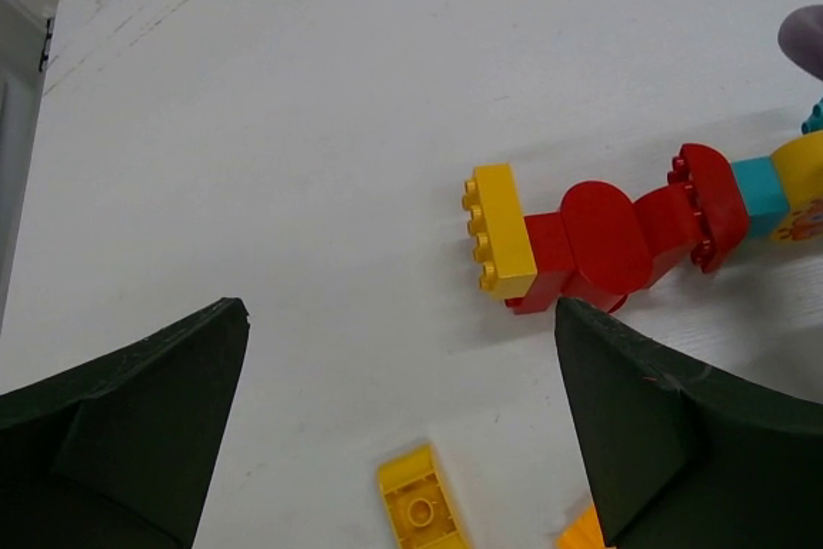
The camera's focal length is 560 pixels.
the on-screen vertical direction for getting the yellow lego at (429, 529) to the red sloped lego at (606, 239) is up
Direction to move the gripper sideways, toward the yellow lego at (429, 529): right.
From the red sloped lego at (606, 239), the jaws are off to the left as seen in the photo.
